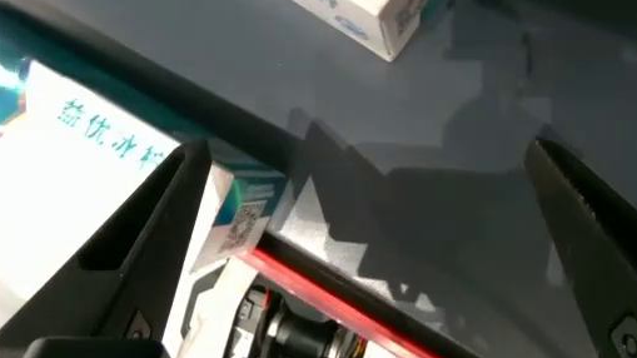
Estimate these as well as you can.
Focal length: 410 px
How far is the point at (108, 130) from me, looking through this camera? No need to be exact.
~6 inches
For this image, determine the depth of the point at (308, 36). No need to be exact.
~8 inches
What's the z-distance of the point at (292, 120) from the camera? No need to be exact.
~8 inches
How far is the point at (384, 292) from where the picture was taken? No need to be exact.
~7 inches
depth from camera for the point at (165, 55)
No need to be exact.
~8 inches
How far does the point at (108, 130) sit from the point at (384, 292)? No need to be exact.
~5 inches
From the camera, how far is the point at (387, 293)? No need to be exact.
~7 inches
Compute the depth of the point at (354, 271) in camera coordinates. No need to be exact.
~7 inches
